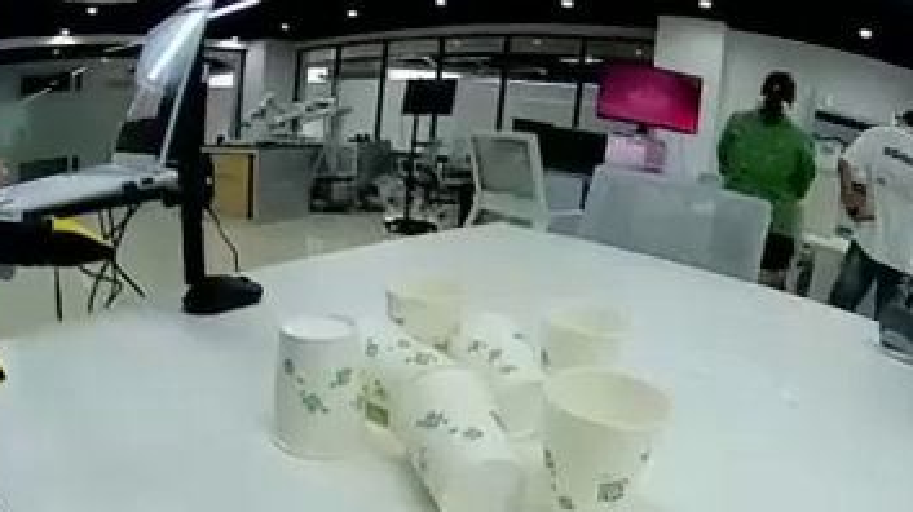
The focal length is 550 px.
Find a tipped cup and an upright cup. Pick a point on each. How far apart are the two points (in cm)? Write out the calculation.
Tipped cup: at (464, 453), depth ≈ 29.3 cm
Upright cup: at (603, 446), depth ≈ 27.7 cm
Offset across the image ≈ 7.4 cm
Depth offset = 29.3 - 27.7 = 1.6 cm
Straight-line distance = sqrt(offset across the image^2 + depth offset^2) = sqrt(7.4^2 + 1.6^2) = 7.6 cm
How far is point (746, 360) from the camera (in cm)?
62.5
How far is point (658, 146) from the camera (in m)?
3.028
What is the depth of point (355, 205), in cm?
556.5
